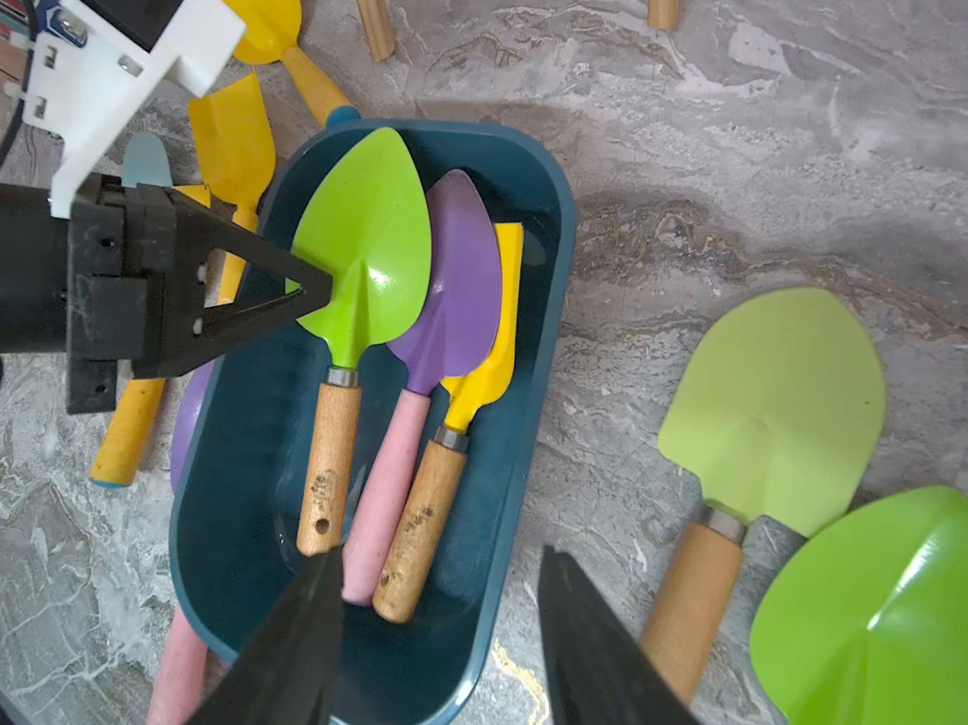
side-to-side offset of the dark teal plastic storage box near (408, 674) from fingertips
(in centimetres)
1.7 cm left.
How should the TCP move vertically in its camera image, up or down, to point straight at the dark teal plastic storage box?
Down.
how far away is the dark teal plastic storage box from the camera in this shot
(in centimetres)
20.8 cm.
